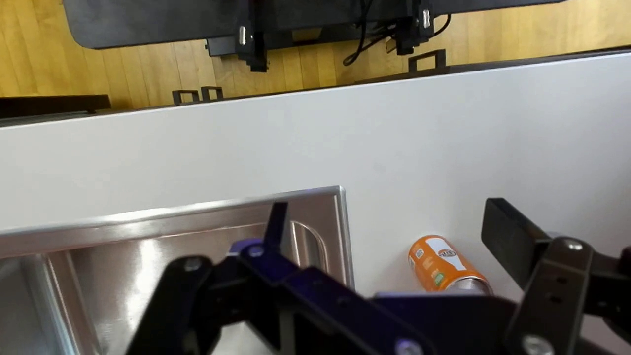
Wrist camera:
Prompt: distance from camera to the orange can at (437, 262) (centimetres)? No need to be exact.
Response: 38 centimetres

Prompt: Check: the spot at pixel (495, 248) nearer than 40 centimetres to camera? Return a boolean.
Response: True

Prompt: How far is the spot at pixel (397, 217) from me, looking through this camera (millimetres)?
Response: 416 millimetres

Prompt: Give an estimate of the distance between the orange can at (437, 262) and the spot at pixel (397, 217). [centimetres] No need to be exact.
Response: 7 centimetres

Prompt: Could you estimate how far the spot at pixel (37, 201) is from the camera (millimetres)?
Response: 395 millimetres

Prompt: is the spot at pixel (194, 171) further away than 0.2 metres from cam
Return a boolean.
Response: True

